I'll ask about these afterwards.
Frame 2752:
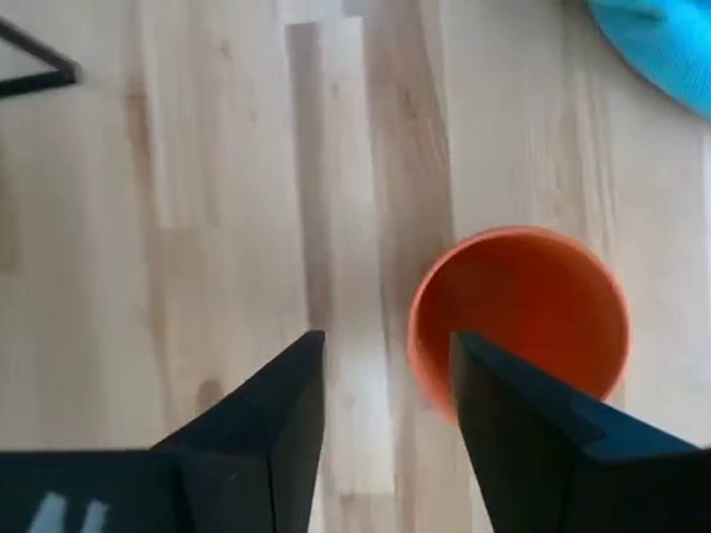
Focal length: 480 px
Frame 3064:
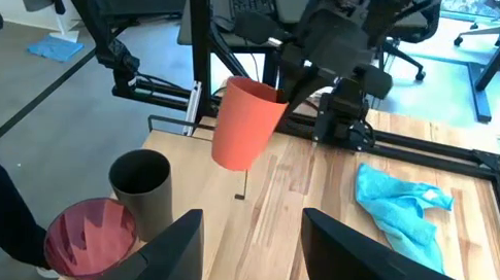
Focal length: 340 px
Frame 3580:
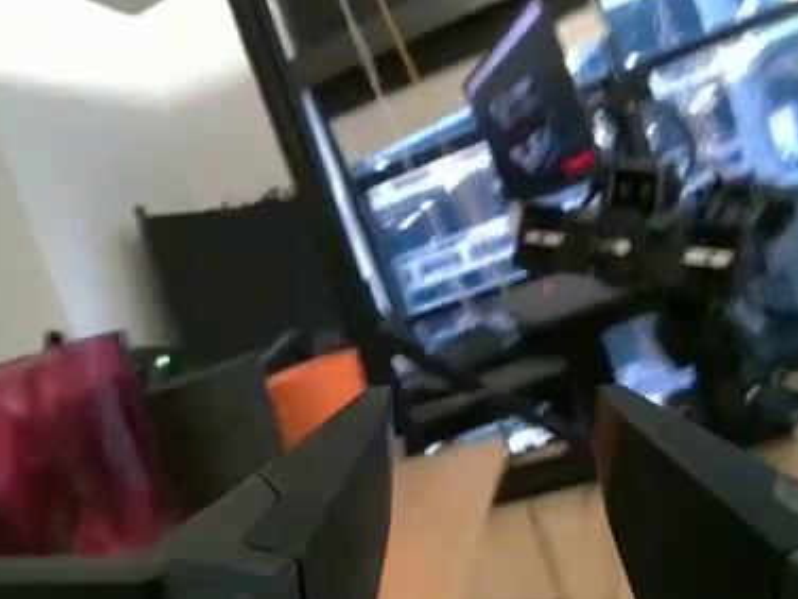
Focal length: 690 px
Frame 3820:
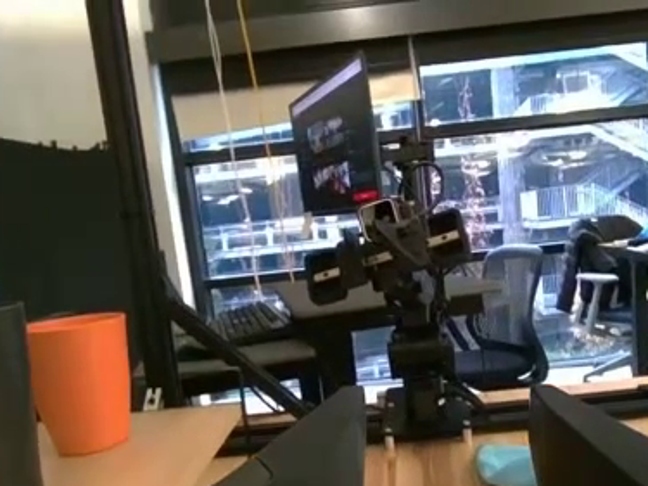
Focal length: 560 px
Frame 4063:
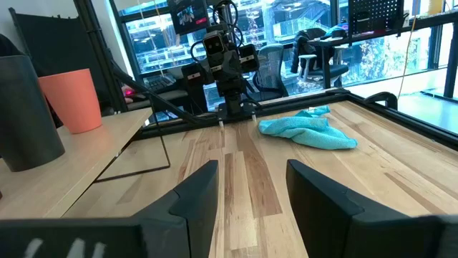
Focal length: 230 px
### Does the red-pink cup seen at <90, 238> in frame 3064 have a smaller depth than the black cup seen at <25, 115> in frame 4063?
No

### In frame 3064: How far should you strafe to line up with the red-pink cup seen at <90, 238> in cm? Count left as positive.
+15.0

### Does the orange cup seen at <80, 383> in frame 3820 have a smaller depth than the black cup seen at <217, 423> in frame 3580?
No

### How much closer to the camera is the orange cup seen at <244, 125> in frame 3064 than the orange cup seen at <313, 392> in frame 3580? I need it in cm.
5.8

